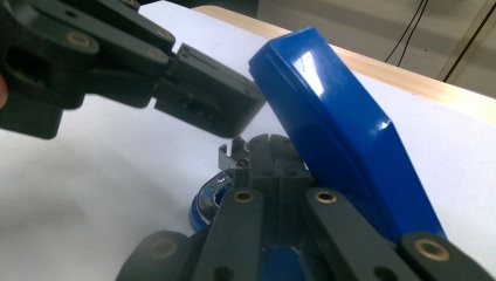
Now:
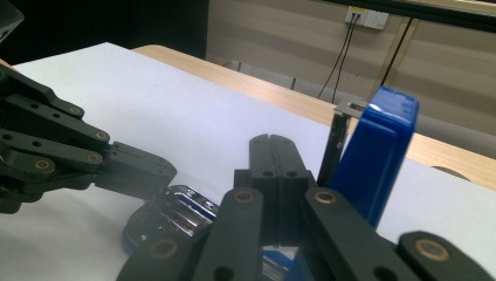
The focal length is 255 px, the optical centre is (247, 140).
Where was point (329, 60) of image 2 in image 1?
[394, 34]
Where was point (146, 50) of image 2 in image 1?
[204, 10]
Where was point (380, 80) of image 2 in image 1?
[456, 56]
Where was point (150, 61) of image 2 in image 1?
[208, 19]
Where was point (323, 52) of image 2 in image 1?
[388, 22]
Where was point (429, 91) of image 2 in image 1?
out of view
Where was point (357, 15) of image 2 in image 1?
out of view
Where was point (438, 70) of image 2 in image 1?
out of view
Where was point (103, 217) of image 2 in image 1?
[166, 184]
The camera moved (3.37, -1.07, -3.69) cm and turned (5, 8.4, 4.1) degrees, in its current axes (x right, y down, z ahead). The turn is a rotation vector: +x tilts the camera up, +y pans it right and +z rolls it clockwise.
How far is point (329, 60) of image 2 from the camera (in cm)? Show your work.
Same point in image 1: (394, 34)
Lens distortion: small
Corrected for the turn = (394, 34) rotated by (-5, -8.4, -4.1) degrees = (338, 57)
Disparity in x = 338 - 329 = 9 px, too small to triangulate
Depth ≈ 130.0 cm
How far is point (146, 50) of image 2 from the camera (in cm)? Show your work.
Same point in image 1: (204, 10)
Lens distortion: small
Corrected for the turn = (204, 10) rotated by (-5, -8.4, -4.1) degrees = (158, 37)
Disparity in y = 37 - 50 = -13 px
Pixels from centre = 37 - 140 = -103 px
Depth = (focal length * move down - pixels from centre * move ahead) / disparity = (255 * (-1.07) - (-103) * (-3.69)) / (-13) = (-272.85 - 380.07) / (-13) = -652.92 / (-13) = 50.2 cm
